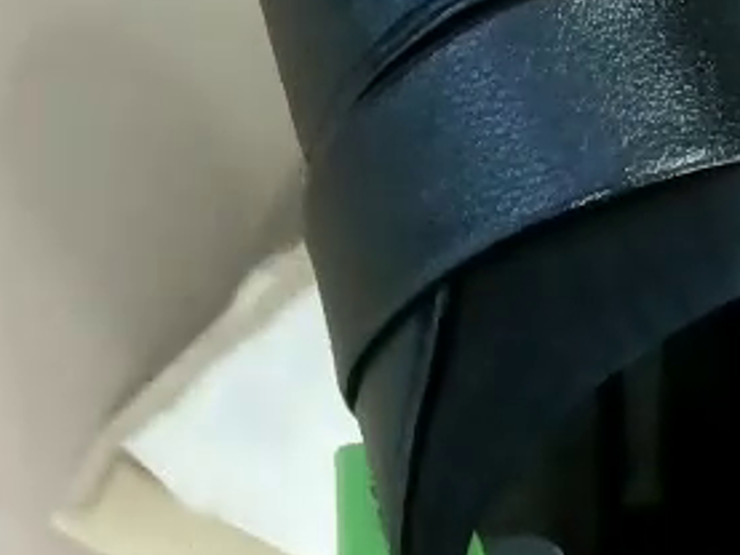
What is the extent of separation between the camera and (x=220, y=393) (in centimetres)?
35.2

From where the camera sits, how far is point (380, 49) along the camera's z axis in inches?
3.88

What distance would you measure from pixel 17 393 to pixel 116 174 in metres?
0.115

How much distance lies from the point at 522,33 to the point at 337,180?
0.026 metres

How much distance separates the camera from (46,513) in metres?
0.437

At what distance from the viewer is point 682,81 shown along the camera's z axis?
0.089 metres

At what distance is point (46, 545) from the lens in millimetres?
445

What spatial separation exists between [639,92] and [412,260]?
2.7cm

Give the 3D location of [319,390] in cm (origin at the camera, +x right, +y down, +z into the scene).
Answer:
(-1.8, 4.0, 33.8)

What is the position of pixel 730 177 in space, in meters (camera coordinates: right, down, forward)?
(0.034, -0.009, 0.087)

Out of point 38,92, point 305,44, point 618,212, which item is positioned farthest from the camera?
point 38,92

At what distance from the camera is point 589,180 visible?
3.40 inches

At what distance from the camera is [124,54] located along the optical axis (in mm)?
358

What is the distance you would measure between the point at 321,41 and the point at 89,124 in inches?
11.23

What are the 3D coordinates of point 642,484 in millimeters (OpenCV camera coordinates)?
(39, 30, 134)

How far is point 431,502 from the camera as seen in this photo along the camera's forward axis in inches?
3.79

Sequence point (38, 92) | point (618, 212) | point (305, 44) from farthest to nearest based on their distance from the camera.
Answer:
point (38, 92) → point (305, 44) → point (618, 212)

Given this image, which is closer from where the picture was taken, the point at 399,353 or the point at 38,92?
the point at 399,353

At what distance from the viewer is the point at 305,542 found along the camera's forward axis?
0.435 metres

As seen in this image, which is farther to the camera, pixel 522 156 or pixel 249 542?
pixel 249 542

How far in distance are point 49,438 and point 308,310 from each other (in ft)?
0.601

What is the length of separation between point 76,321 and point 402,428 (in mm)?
330

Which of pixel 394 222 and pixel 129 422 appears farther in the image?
pixel 129 422
